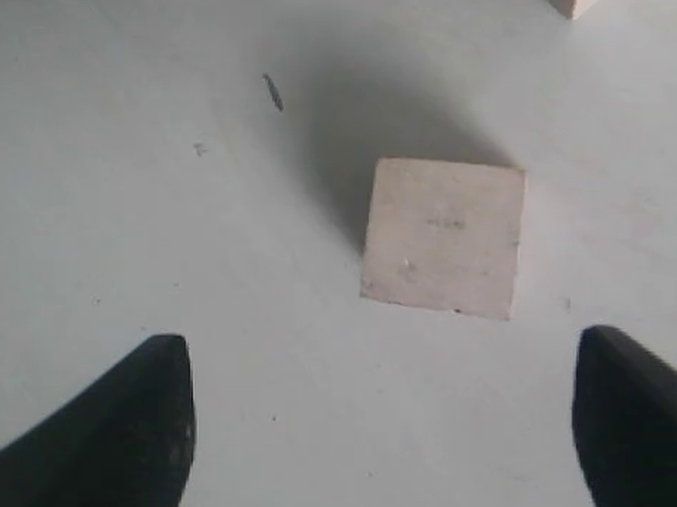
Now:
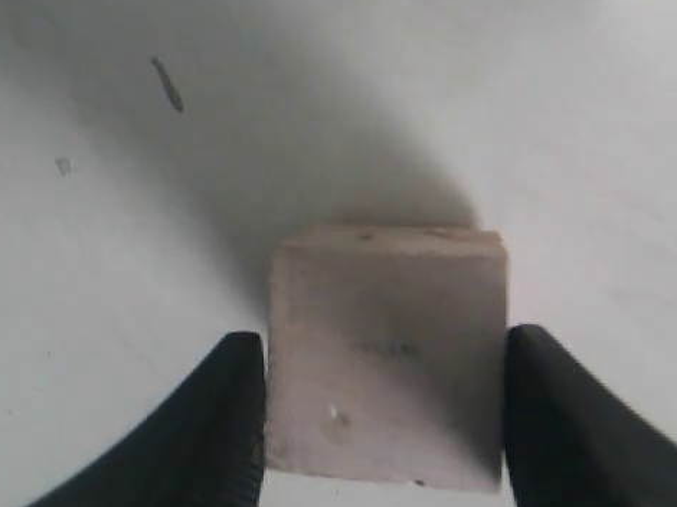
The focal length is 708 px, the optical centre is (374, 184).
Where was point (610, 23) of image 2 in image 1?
[576, 45]
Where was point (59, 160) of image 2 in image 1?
[196, 145]
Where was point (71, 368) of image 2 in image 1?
[196, 292]
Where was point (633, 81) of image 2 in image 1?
[593, 83]
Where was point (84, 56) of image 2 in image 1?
[219, 74]
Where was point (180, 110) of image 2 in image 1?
[281, 109]
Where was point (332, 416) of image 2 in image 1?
moved
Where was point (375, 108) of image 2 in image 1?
[415, 105]
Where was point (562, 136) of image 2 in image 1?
[545, 122]
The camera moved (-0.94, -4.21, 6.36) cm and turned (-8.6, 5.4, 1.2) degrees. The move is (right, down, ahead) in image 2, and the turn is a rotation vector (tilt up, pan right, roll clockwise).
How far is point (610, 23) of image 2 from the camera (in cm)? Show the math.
Match in image 1: (576, 45)
Lens distortion: small
With the camera's turn undone = (576, 45) rotated by (8.6, -5.4, -1.2) degrees = (508, -69)
Parallax in x = 508 - 610 = -102 px
Pixels from centre = 508 - 374 = 134 px
Depth = (focal length * move right - pixels from centre * move ahead) / parallax = (708 * (-0.94) - 134 * 6.36) / (-102) = (-665.52 - 852.24) / (-102) = -1517.76 / (-102) = 14.9 cm
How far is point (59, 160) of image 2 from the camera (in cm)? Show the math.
Match in image 1: (196, 145)
Lens distortion: small
With the camera's turn undone = (196, 145) rotated by (8.6, -5.4, -1.2) degrees = (117, 39)
Parallax in y = 39 - 160 = -121 px
Pixels from centre = 39 - 184 = -145 px
Depth = (focal length * move down - pixels from centre * move ahead) / parallax = (708 * (-4.21) - (-145) * 6.36) / (-121) = (-2980.68 - (-922.2)) / (-121) = -2058.48 / (-121) = 17.0 cm
